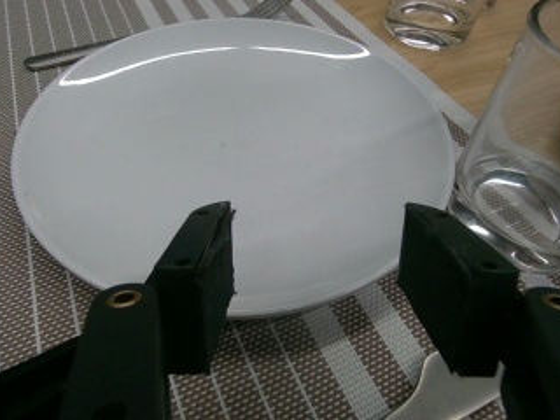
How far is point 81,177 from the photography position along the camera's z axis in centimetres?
16.8

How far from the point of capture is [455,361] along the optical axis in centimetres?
7.1

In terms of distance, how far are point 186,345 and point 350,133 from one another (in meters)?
0.157

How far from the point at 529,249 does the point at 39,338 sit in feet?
0.630

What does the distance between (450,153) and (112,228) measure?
0.498 ft

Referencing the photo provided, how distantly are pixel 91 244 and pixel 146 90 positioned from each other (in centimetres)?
10.6

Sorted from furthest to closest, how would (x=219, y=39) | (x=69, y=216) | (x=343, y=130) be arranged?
(x=219, y=39)
(x=343, y=130)
(x=69, y=216)

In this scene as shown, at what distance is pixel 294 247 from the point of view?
6.10 inches

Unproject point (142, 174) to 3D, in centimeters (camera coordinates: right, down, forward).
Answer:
(-6.4, -1.7, 17.6)

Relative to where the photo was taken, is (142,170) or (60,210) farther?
(142,170)

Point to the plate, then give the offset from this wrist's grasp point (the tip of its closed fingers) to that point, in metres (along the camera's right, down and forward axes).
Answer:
[233,149], offset (-0.033, -0.038, 0.077)

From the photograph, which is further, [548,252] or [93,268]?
[548,252]

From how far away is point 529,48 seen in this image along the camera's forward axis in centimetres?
12.2

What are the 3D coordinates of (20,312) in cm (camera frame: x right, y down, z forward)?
(-9.5, 3.8, 13.8)

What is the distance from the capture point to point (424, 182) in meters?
0.170

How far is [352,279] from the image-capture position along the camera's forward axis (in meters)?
0.134

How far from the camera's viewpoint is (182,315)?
0.070 m

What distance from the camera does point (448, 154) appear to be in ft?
0.573
